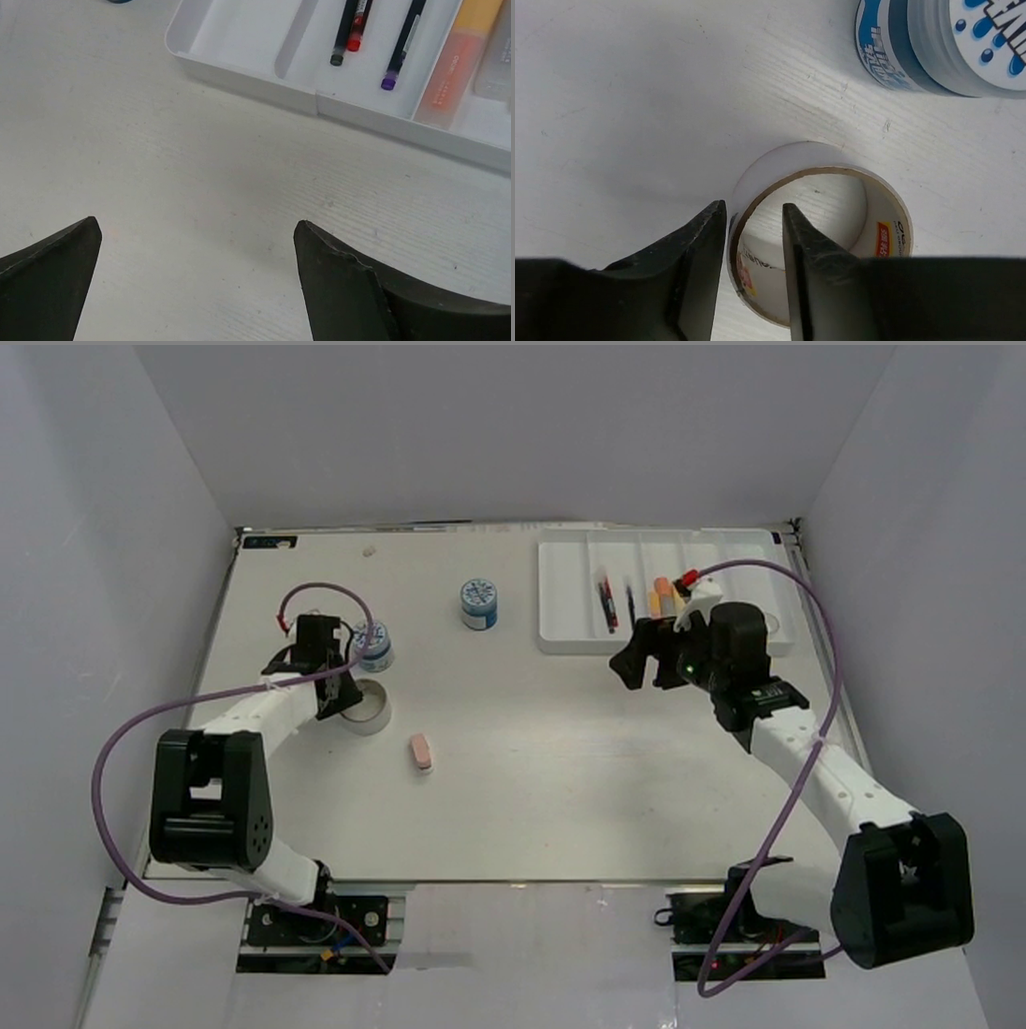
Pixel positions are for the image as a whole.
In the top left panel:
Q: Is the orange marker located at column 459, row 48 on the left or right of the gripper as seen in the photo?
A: right
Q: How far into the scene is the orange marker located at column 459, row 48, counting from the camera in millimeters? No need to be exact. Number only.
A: 249
